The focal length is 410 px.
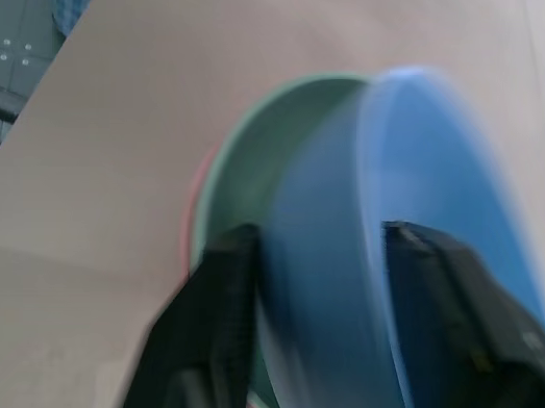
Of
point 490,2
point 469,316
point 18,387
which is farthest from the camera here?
point 490,2

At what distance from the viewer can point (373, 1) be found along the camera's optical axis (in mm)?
328

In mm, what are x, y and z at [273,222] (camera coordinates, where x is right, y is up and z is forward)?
(0, -4, 93)

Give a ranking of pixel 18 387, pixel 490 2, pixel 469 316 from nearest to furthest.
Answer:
pixel 469 316 < pixel 18 387 < pixel 490 2

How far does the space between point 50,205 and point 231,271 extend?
0.13m

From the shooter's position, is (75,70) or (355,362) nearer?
(355,362)

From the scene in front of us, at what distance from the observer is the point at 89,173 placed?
0.18m

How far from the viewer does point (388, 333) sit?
6.9cm

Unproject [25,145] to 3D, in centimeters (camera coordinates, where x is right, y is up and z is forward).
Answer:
(-10.5, 2.5, 17.6)

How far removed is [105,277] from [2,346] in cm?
4.2

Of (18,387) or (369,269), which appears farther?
(18,387)

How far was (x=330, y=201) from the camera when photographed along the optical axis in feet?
0.26

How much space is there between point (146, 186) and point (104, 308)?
5.6cm

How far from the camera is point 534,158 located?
38.4 centimetres

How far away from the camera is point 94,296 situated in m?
0.17

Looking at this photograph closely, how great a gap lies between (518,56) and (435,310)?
478 mm

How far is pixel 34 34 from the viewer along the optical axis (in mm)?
870

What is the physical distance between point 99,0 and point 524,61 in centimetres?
43.7

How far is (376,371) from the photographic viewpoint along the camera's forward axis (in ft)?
0.23

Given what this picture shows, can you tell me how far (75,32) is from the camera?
0.20 meters

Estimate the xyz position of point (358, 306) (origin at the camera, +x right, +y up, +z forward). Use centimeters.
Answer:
(1.5, -1.7, 7.0)

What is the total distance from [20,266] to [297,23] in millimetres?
219
